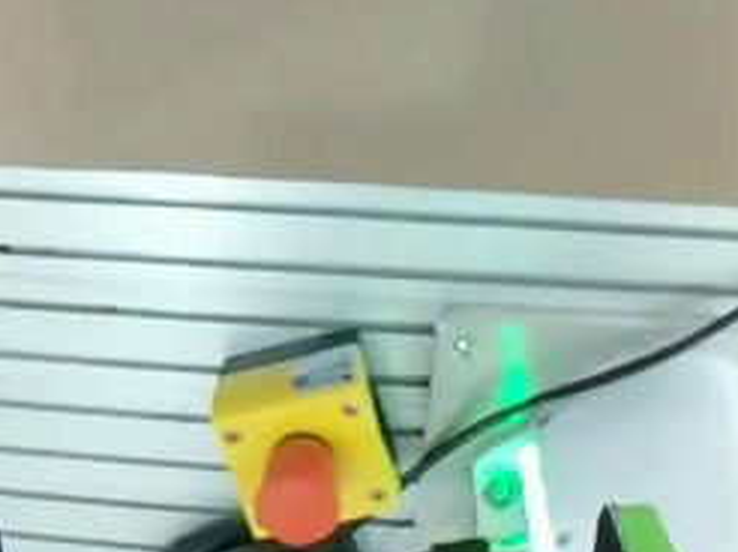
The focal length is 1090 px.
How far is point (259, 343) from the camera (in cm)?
54.7
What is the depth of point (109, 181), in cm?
51.8
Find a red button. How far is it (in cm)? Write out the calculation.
Location: (301, 469)
Edges: (259, 492), (337, 492)
Size in the image = 337 - 259 = 78 px
Physical size ~ 3.4 cm
Depth = focal length * physical size / size in the image = 1090 * 3.4 / 78 = 47.5 cm
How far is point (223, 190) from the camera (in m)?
0.52
